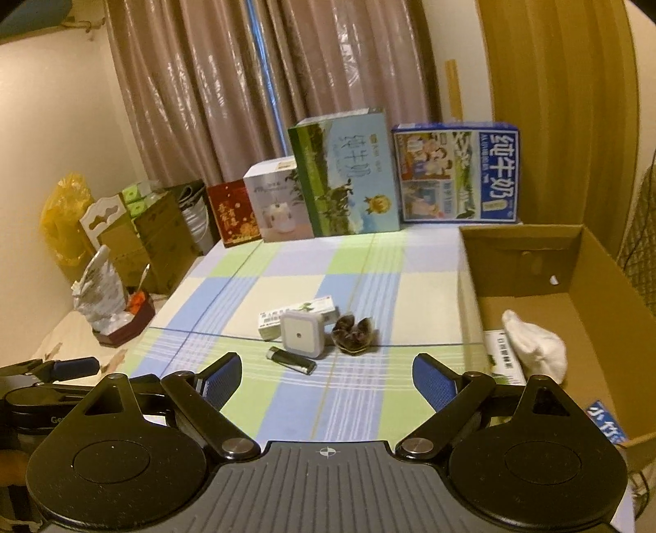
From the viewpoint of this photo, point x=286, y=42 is 115.7 cm away.
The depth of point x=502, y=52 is 46.1 cm.
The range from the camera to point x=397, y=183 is 64.8 cm.
